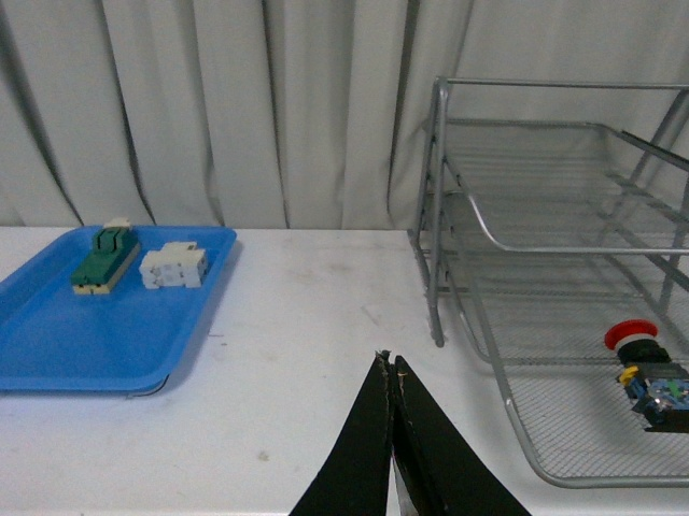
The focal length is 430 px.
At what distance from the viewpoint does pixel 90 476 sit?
339 mm

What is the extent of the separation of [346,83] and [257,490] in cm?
49.1

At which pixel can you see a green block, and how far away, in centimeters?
[106,259], 57.2 centimeters

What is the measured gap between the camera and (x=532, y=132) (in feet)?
1.991

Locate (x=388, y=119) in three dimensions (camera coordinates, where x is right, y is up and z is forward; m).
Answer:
(0.061, 0.199, 0.590)

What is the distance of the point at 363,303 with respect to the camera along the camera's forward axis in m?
0.545

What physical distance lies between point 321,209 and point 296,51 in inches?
9.18

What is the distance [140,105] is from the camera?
587 mm

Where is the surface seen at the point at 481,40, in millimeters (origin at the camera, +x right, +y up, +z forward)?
(176, 286, 544)

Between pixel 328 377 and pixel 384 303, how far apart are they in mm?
144

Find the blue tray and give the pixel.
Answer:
[98, 339]

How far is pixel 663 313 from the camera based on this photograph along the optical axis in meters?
0.502

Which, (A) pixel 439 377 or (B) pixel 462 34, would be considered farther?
(B) pixel 462 34

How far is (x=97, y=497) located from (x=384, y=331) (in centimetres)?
30.9

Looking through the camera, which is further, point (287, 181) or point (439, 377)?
point (287, 181)

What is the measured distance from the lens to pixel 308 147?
623mm

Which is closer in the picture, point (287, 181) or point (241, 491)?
point (241, 491)

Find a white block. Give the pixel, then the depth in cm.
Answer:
(173,266), 55.0 cm

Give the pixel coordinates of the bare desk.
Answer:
(313,324)

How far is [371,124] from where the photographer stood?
0.592 metres

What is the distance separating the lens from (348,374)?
441 millimetres
